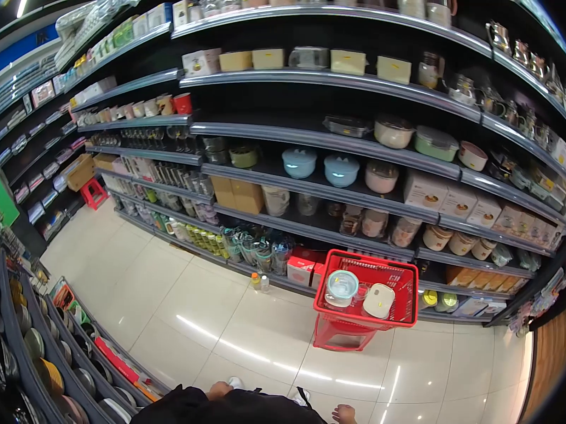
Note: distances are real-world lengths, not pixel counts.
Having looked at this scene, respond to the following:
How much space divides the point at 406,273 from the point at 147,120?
1.654 meters

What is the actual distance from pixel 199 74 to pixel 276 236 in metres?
1.025

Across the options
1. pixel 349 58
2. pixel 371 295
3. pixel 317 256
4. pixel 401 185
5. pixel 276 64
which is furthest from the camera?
pixel 317 256

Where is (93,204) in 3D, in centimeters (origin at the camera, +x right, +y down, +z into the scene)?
(-274.8, -7.4, 227.5)

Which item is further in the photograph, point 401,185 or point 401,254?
point 401,254

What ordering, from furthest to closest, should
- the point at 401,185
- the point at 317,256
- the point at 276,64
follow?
the point at 317,256
the point at 401,185
the point at 276,64

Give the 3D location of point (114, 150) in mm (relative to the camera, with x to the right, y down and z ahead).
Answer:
(-1412, -509, 1382)

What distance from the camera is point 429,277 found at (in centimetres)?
160.7

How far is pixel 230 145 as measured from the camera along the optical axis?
1054 mm

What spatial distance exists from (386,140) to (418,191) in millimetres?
267

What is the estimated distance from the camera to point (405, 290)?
3.132ft

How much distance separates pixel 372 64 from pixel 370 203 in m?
0.569

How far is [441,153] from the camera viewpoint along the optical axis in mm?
632

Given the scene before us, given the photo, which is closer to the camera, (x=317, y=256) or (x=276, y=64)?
(x=276, y=64)

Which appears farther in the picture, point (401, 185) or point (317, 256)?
point (317, 256)

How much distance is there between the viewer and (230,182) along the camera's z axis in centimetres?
111.8

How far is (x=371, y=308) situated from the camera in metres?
0.899

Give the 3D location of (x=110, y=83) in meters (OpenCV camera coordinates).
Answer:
(-1.285, -0.963, 1.033)

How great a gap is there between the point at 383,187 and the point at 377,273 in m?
0.467

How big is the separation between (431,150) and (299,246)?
1.083m

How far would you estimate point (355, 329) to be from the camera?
0.975m

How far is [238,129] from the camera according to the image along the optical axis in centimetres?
82.1

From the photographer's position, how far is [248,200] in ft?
3.830
